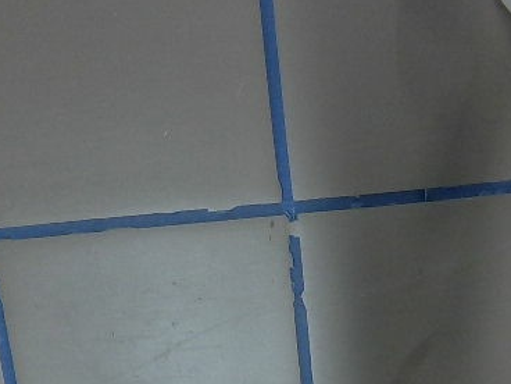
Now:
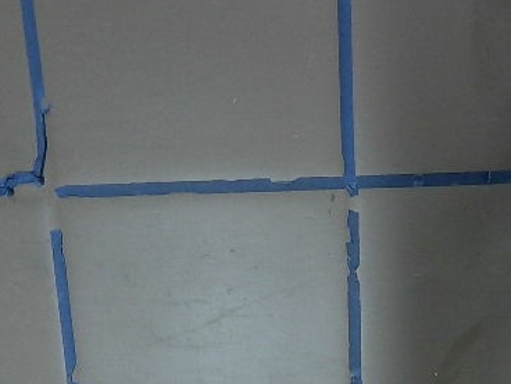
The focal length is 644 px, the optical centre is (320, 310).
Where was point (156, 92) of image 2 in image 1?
[85, 129]
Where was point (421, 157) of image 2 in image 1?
[357, 179]
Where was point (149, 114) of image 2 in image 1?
[79, 151]
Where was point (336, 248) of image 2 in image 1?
[280, 274]
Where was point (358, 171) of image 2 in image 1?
[296, 197]
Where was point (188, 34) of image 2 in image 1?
[114, 69]
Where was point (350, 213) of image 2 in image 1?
[291, 239]
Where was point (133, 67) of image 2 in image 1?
[60, 105]
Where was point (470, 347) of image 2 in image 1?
[420, 363]
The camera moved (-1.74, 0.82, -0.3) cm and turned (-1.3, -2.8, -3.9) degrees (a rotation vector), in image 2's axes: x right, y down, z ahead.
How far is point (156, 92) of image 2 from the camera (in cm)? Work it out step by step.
In image 1: (85, 129)
Lens distortion: small
With the camera's turn undone = (85, 129) rotated by (1.3, 2.8, 3.9) degrees = (132, 102)
Parallax in x = 132 − 156 = -24 px
Pixels from centre = 132 − 320 = -188 px
Depth = (focal length × move right − pixels from centre × move ahead) / parallax = (644 × (-1.74) − (-188) × (-0.3)) / (-24) = (-1120.56 − 56.4) / (-24) = -1176.96 / (-24) = 49.0 cm
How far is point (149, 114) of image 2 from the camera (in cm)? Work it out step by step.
In image 1: (79, 151)
Lens distortion: small
With the camera's turn undone = (79, 151) rotated by (1.3, 2.8, 3.9) degrees = (125, 123)
Parallax in x = 125 − 149 = -24 px
Pixels from centre = 125 − 320 = -195 px
Depth = (focal length × move right − pixels from centre × move ahead) / parallax = (644 × (-1.74) − (-195) × (-0.3)) / (-24) = (-1120.56 − 58.5) / (-24) = -1179.06 / (-24) = 49.1 cm
